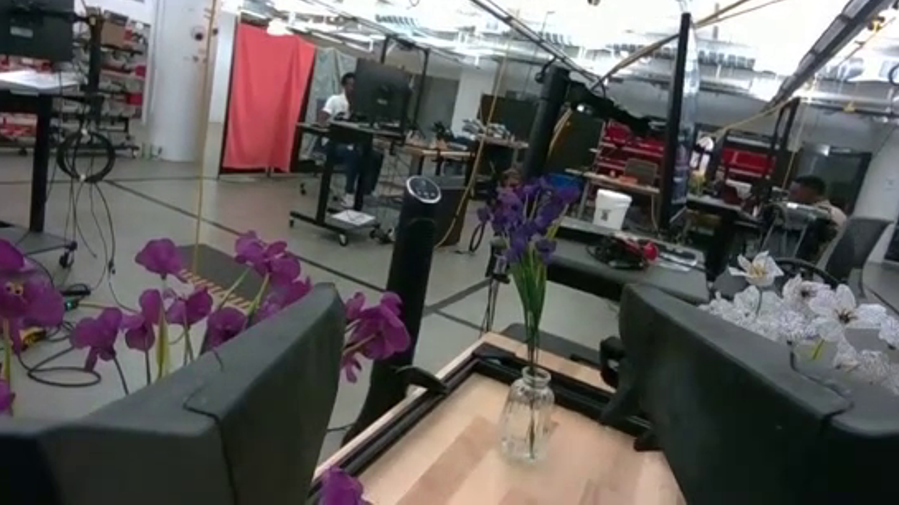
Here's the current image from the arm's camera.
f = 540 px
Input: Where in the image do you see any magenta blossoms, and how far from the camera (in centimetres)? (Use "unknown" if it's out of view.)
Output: x=152, y=307, 31 centimeters
